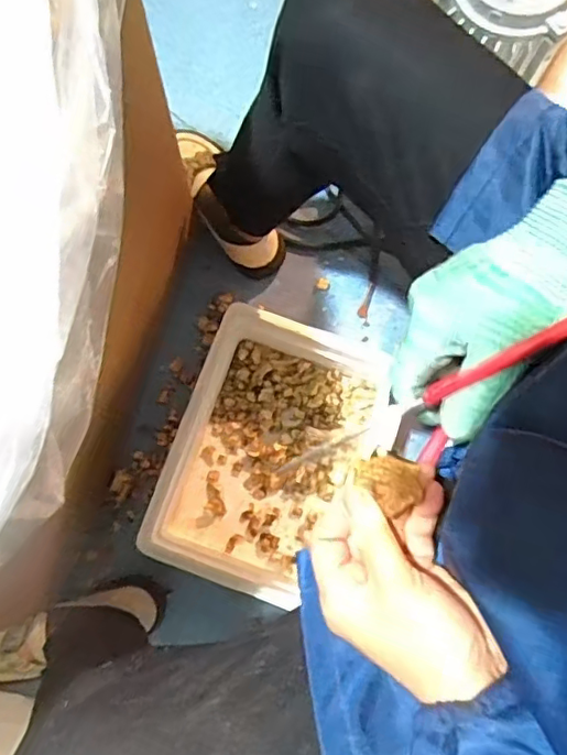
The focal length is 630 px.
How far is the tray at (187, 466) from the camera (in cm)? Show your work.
Edges: (327, 332), (226, 587)
True size ≈ 32.0 cm
Size in pixels = √((327 − 226)² + (587 − 332)²) = 274 px
Depth = focal length × true size / size in pixels = 630 × 32.0 / 274 = 73.6 cm
